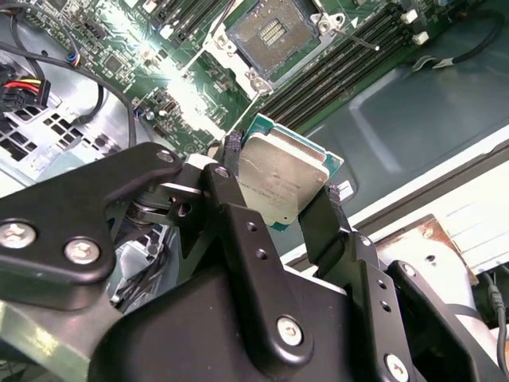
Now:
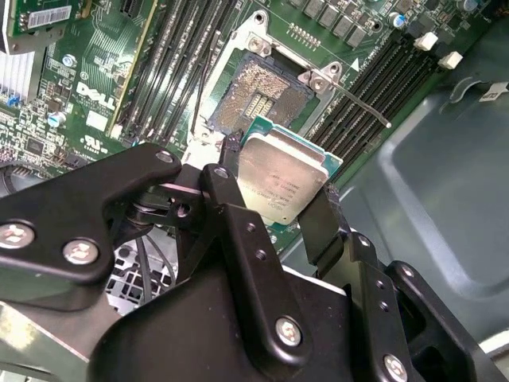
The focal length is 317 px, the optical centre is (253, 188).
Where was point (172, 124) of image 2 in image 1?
[196, 22]
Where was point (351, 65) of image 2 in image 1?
[352, 21]
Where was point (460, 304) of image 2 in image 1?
[393, 181]
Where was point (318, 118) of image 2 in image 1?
[314, 58]
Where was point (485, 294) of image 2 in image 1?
[411, 173]
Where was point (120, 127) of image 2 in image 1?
[154, 5]
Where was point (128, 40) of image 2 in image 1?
out of view
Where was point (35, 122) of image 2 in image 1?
out of view
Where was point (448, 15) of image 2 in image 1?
[427, 6]
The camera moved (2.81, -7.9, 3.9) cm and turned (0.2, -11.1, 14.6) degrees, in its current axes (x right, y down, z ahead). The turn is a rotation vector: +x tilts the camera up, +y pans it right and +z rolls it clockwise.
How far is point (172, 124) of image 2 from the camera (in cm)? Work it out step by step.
In image 1: (196, 22)
Lens distortion: small
Corrected for the turn = (196, 22) rotated by (-0.2, 11.1, -14.6) degrees = (219, 39)
Shift in y = 39 - 124 = -85 px
Pixels from centre = 39 - 188 = -149 px
Depth = (focal length * move down - pixels from centre * move ahead) / shift = (317 * (-7.9) - (-149) * 3.9) / (-85) = (-2504.3 - (-581.1)) / (-85) = -1923.2 / (-85) = 22.6 cm
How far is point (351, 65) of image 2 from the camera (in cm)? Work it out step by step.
In image 1: (352, 21)
Lens distortion: small
Corrected for the turn = (352, 21) rotated by (-0.2, 11.1, -14.6) degrees = (373, -18)
Shift in y = -18 - 65 = -83 px
Pixels from centre = -18 - 188 = -206 px
Depth = (focal length * move down - pixels from centre * move ahead) / shift = (317 * (-7.9) - (-206) * 3.9) / (-83) = (-2504.3 - (-803.4)) / (-83) = -1700.9 / (-83) = 20.5 cm
